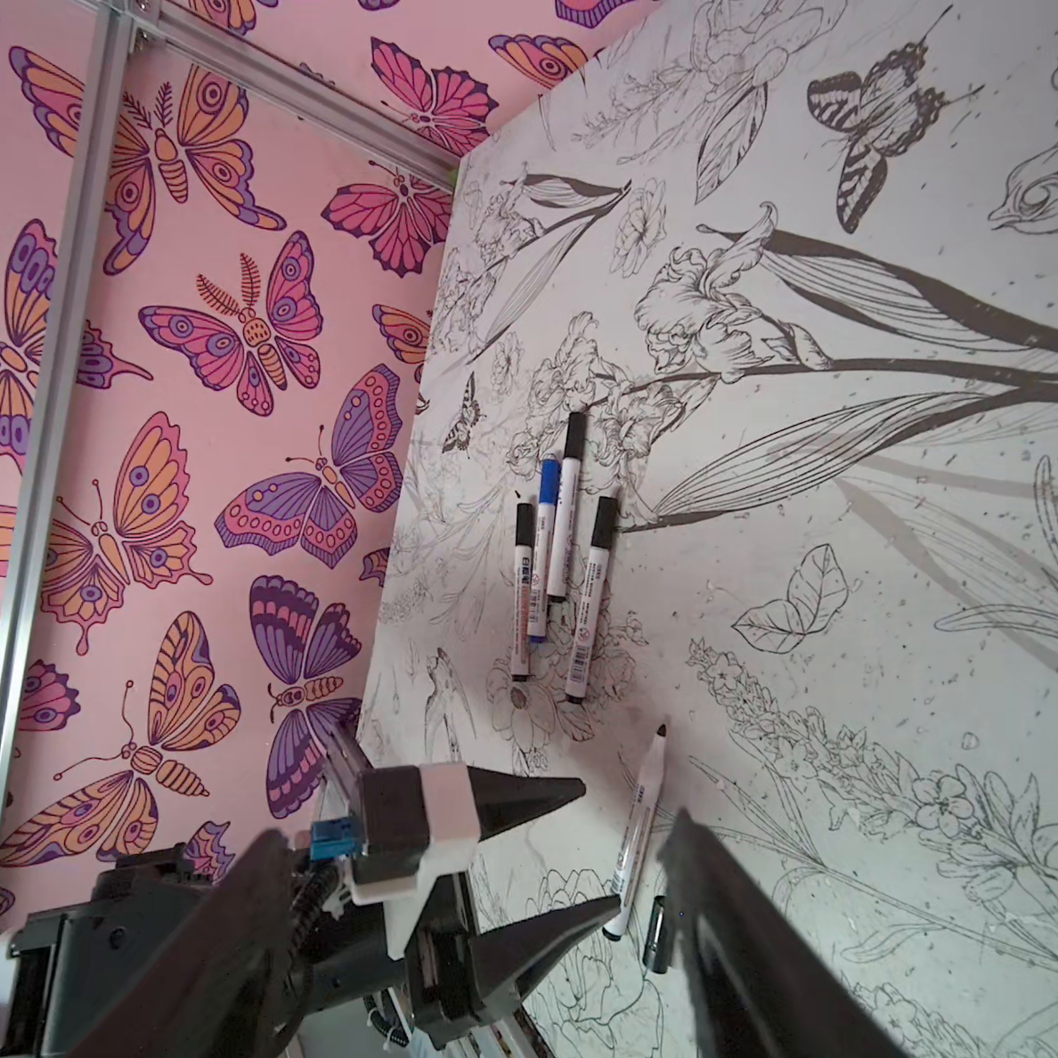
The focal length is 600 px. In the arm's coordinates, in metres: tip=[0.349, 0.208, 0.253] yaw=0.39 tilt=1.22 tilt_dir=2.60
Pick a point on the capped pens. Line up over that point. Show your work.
Capped pens: at (557, 555)
Going straight down, the gripper lands at: (1053, 812)
Gap right in the picture ≈ -0.243 m
Gap up in the picture ≈ 0.158 m
Picture right, in the arm's axes = (cos(yaw), sin(yaw)) = (cos(0.39), sin(0.39)) = (0.925, 0.380)
Picture up, in the arm's axes = (-sin(yaw), cos(yaw)) = (-0.380, 0.925)
Move = gap right × picture right + gap up × picture up = -0.243 × (0.925, 0.380) + 0.158 × (-0.380, 0.925) = (-0.285, 0.054) m
Goal = tip + move = (0.349, 0.208) + (-0.285, 0.054) = (0.064, 0.262) m
Length of the move = √((-0.285)² + 0.054²) = 0.290 m
Lined up already (within 0.02 m)? 0.290 ≥ 0.02, so no
